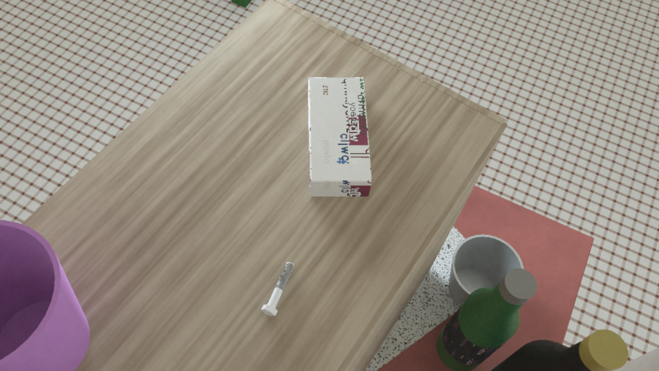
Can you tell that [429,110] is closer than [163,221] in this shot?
No

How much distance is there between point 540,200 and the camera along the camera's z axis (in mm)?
1706

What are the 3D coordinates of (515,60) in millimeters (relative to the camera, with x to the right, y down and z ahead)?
(629, -421, 1974)

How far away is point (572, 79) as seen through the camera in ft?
6.38

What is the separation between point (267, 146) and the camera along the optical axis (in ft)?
1.56

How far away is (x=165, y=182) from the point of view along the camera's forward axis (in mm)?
454

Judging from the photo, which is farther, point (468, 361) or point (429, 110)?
point (468, 361)

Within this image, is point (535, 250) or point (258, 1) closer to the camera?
point (535, 250)

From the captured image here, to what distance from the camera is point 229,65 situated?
1.689ft

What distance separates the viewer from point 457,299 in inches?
29.43

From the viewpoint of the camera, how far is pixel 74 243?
425 millimetres

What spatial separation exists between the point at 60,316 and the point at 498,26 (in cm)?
198.6

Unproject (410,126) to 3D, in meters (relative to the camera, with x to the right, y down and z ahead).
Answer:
(0.068, -0.050, 0.492)

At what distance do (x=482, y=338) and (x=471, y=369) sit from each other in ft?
0.42

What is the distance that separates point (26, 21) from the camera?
1949 millimetres

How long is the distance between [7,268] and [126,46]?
170.4 cm

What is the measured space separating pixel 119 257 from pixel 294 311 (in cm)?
13.3
